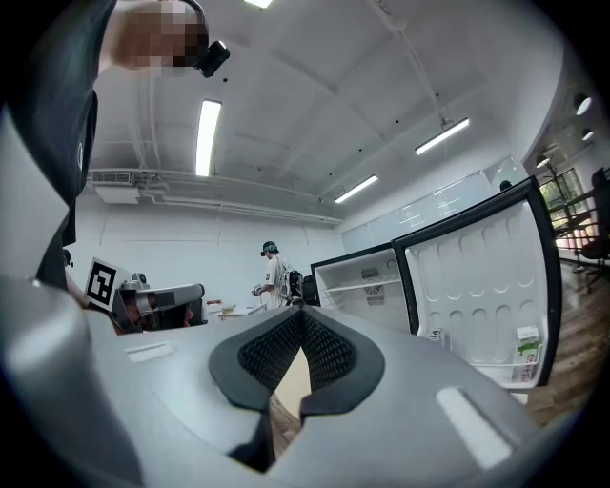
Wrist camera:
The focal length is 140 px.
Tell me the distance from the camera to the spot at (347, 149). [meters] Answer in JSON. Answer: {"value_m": 3.31}
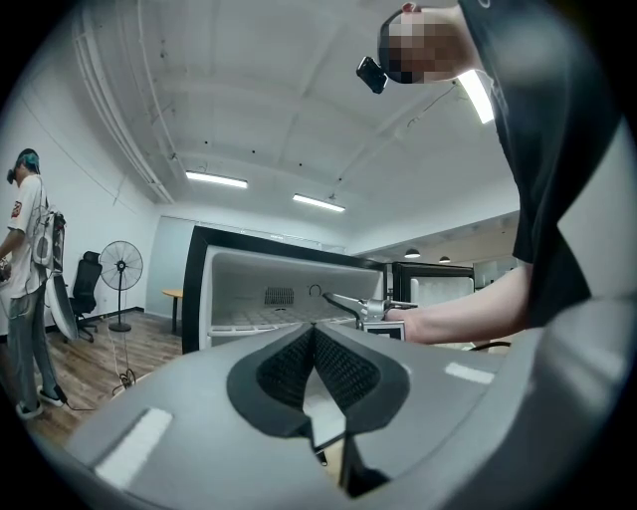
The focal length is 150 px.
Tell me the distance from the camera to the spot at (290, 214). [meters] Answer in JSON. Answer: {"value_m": 5.06}
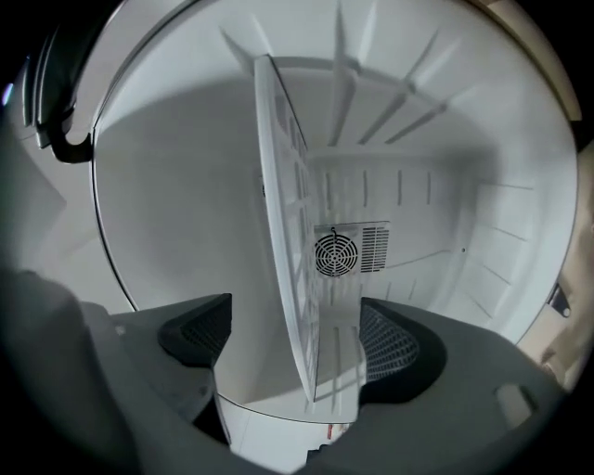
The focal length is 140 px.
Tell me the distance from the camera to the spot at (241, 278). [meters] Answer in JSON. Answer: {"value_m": 0.22}
